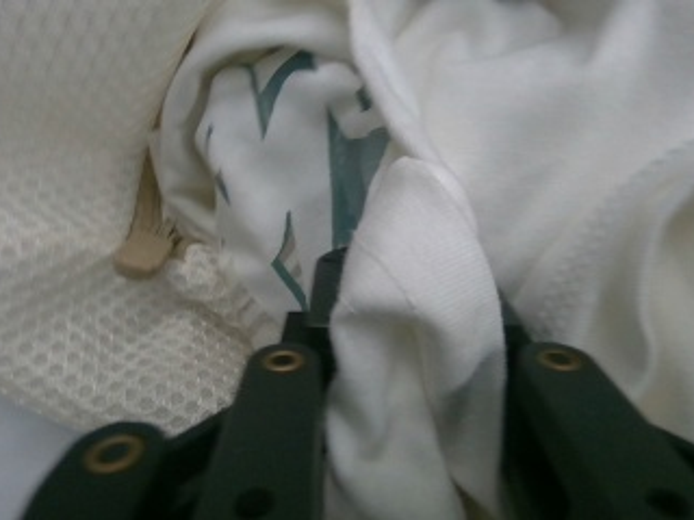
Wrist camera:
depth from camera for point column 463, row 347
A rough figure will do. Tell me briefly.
3 in.
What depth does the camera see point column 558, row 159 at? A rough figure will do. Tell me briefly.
Close to 4 in.
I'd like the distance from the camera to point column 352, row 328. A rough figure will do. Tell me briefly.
Around 3 in.
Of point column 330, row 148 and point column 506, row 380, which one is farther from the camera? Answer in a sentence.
It's point column 330, row 148.
